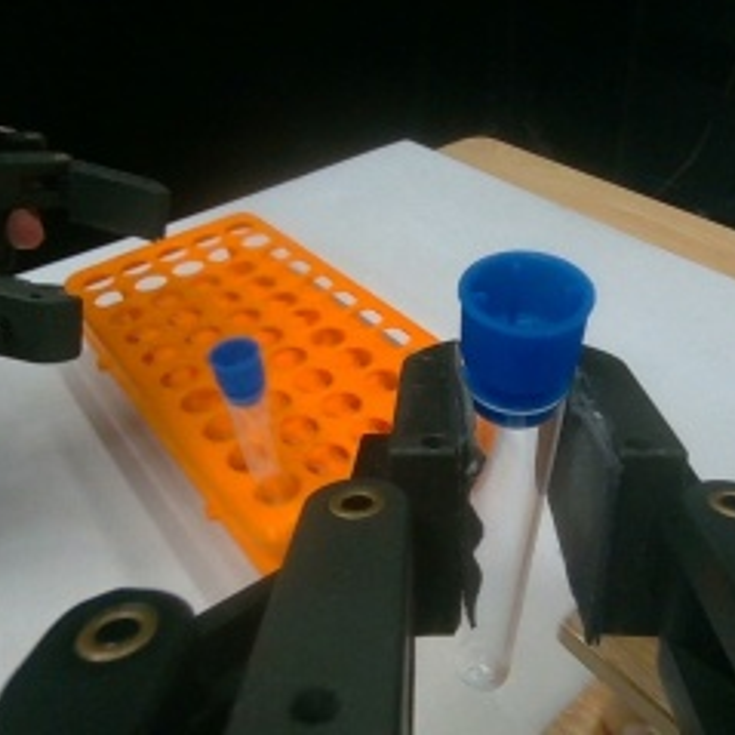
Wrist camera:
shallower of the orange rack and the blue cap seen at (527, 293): The blue cap.
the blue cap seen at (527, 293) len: 0.8 inches.
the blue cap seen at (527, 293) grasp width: 0.5 inches.
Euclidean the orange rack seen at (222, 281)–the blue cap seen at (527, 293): 12.8 inches.
